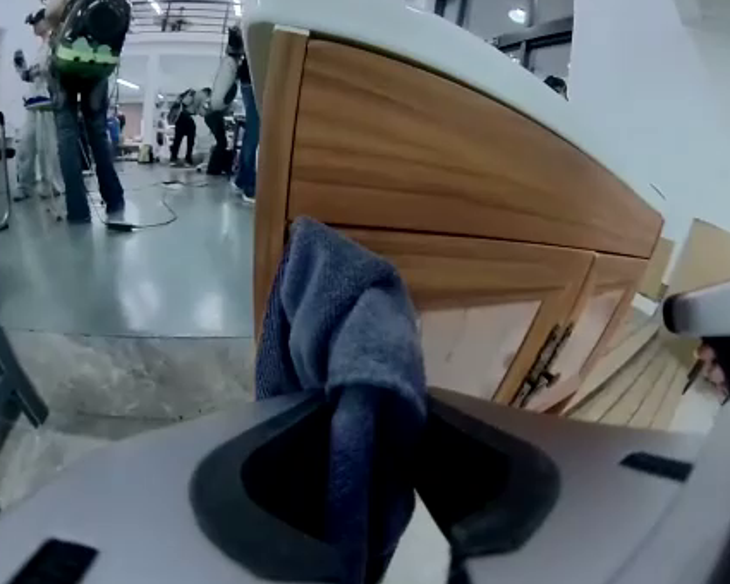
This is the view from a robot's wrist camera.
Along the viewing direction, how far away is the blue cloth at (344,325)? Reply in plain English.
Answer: The camera is 94 mm from the blue cloth at (344,325).
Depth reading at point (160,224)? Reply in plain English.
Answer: 1069 mm from the camera.
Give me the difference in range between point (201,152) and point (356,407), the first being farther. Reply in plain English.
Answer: It's 2551 mm deeper.
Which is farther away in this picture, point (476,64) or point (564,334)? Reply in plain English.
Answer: The more distant is point (564,334).
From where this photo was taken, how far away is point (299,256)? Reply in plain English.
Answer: About 97 mm.
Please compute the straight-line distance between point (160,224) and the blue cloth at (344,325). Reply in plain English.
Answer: Around 1452 mm.
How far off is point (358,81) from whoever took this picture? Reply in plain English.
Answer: I'd say 77 mm.
